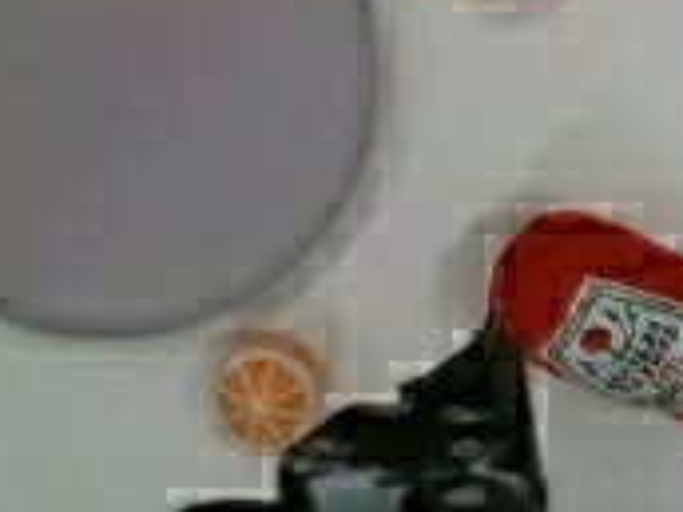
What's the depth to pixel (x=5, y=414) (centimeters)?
Maybe 60.7 cm.
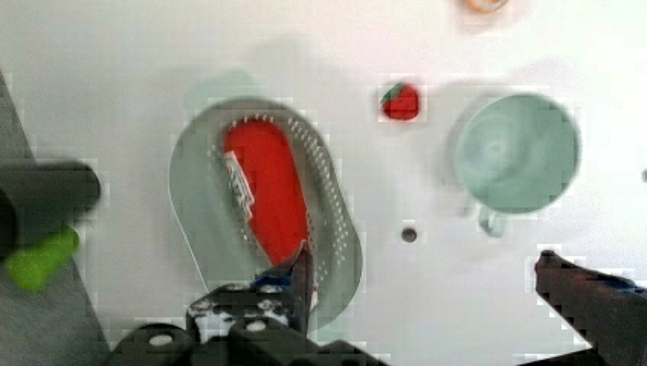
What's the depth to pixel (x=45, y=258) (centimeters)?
Maybe 48.4 cm.
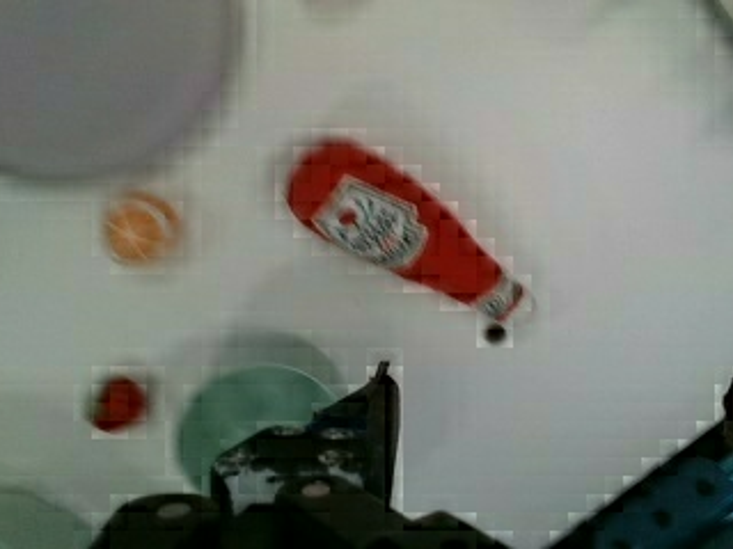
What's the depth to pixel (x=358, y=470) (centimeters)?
Maybe 11.3 cm.
